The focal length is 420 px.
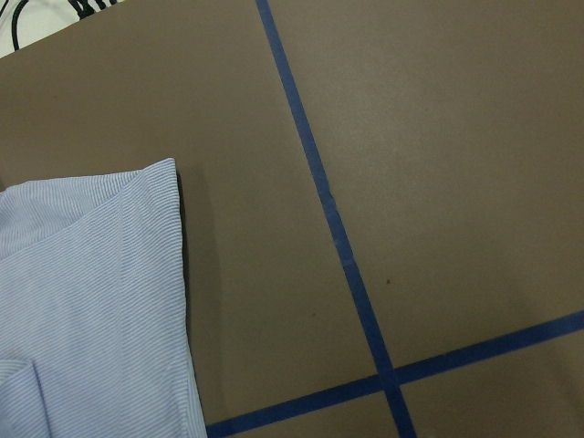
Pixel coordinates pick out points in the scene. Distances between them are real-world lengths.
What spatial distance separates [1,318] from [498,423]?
366 millimetres

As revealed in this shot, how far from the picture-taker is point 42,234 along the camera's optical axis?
1.161 ft

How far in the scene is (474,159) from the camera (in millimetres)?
291

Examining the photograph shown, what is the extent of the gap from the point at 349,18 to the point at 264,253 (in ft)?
0.68

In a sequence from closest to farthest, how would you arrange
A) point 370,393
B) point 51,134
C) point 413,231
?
point 370,393, point 413,231, point 51,134

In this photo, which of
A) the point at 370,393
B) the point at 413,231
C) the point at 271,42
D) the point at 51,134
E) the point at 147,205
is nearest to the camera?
the point at 370,393

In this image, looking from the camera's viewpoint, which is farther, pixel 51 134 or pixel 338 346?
pixel 51 134

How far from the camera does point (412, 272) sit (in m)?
0.28

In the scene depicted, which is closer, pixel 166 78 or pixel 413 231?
pixel 413 231

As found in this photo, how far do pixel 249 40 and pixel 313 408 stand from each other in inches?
11.71

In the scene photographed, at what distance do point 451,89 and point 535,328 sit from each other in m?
0.17

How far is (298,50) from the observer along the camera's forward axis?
0.35 m

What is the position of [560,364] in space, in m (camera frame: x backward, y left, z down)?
(-0.244, -0.155, 0.085)

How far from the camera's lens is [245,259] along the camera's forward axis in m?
0.31

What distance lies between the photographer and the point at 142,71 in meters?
0.39

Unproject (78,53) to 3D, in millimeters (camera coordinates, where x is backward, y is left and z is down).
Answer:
(-412, 210, -161)

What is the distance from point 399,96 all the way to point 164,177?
0.19 metres

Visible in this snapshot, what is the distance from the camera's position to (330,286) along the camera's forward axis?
0.945ft

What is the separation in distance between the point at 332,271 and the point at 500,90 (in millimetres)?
177

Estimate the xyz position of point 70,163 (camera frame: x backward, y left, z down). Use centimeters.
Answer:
(-37.3, 19.7, -4.8)

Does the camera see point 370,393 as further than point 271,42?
No

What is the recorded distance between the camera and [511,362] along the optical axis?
0.25 meters

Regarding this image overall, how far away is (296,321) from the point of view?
286 mm
